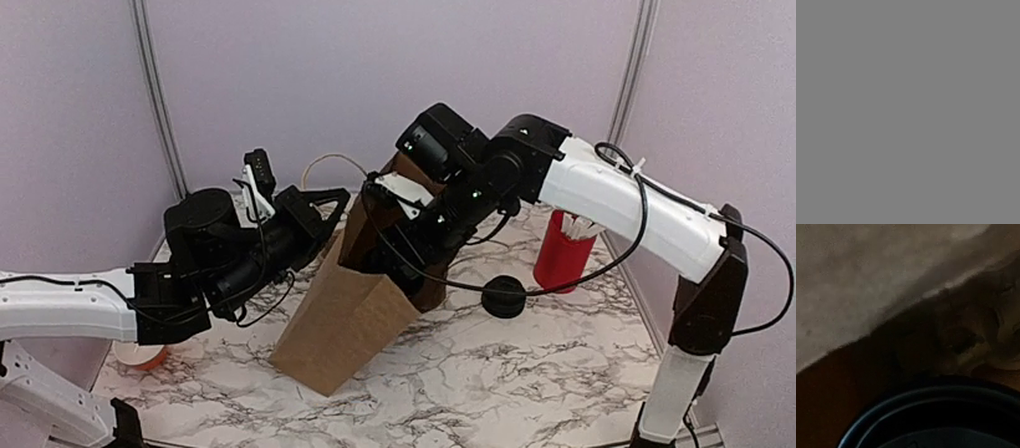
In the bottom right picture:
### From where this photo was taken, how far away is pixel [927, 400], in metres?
About 0.090 m.

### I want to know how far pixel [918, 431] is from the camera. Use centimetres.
That's 8.1 cm.

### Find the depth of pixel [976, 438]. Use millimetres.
That's 76 mm.

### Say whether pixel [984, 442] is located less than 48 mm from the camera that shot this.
No

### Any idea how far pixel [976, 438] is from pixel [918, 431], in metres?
Close to 0.016 m.

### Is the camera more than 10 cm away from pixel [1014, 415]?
No

